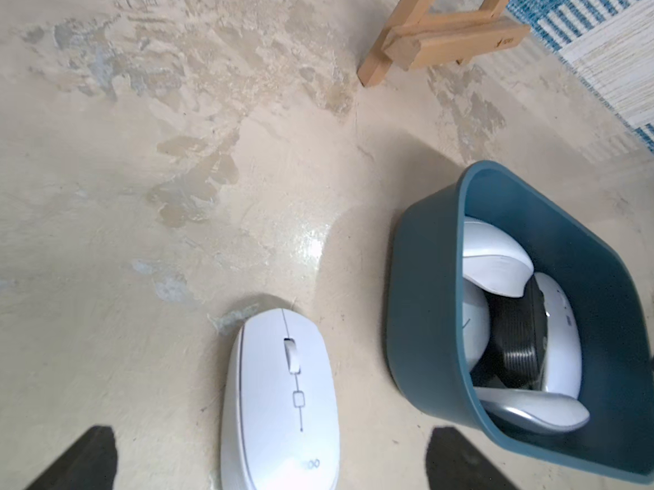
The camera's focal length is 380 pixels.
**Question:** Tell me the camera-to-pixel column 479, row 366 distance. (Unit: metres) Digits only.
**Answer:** 0.300

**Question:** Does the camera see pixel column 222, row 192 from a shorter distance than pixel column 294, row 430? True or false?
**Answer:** false

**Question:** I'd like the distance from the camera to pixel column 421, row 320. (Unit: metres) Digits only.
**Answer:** 0.226

